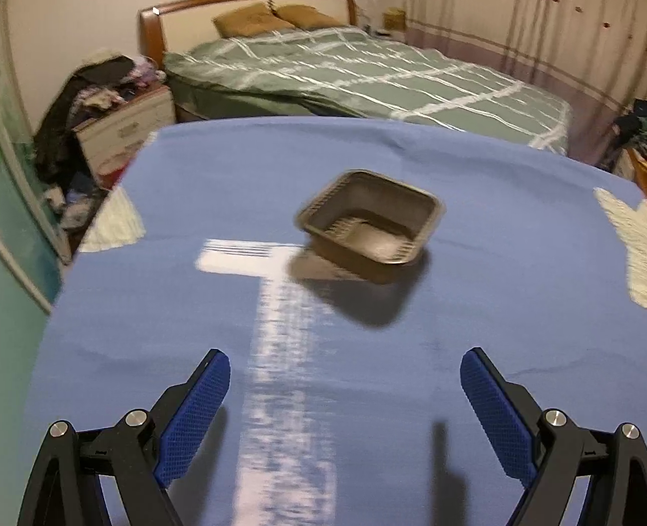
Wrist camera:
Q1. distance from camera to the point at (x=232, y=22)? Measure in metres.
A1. 1.509m

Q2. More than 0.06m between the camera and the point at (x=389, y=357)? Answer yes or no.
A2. yes

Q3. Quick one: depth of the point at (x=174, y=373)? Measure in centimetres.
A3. 13.0cm

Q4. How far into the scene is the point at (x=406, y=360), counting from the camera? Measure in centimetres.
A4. 13.7cm

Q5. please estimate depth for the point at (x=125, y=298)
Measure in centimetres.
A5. 15.8cm

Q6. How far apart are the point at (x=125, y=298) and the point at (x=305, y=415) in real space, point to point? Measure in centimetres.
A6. 12.6cm

